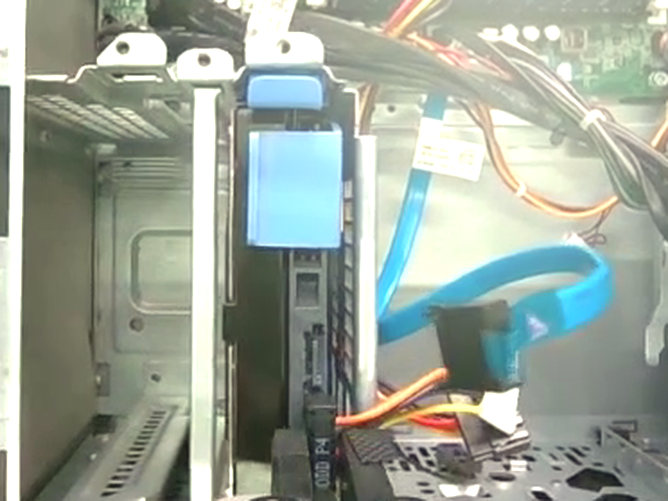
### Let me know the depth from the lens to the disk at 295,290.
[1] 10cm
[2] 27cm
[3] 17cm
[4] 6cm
3

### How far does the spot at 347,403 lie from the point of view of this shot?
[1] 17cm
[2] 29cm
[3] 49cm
1

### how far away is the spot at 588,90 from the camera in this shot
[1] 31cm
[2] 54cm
1

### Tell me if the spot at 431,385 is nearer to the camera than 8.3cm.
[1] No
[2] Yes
1

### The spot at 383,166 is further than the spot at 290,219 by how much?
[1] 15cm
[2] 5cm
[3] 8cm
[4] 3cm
1

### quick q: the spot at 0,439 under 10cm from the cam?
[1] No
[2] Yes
1

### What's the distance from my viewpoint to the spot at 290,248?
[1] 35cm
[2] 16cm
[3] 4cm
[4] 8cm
2

